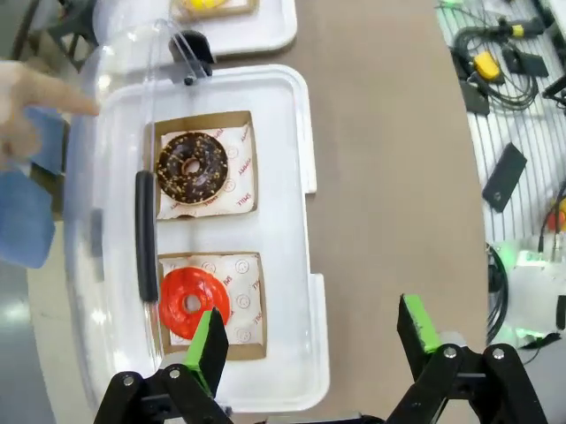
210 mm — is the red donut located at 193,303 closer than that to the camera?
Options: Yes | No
No
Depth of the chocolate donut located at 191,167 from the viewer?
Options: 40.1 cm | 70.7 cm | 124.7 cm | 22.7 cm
40.1 cm
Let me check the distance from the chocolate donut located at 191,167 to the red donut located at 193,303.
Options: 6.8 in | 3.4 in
6.8 in
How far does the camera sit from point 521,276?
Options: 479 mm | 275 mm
479 mm
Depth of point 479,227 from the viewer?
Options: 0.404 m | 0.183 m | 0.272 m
0.404 m
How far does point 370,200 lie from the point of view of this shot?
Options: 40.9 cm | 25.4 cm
40.9 cm
